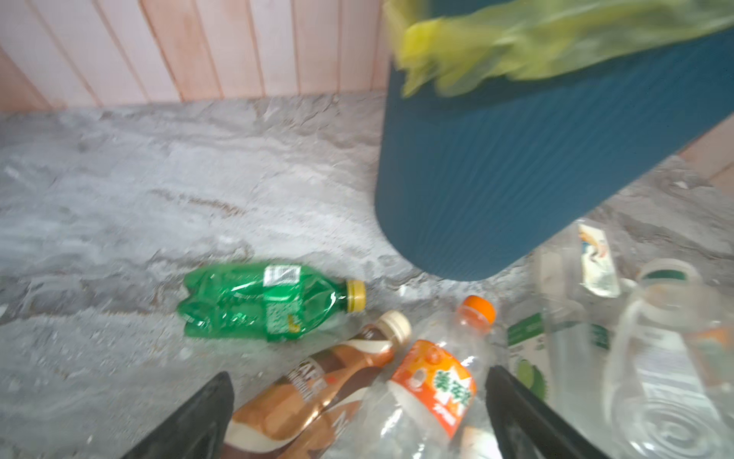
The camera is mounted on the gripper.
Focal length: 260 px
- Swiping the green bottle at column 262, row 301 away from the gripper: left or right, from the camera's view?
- Left.
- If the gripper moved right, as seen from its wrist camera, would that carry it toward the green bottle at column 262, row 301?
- No.
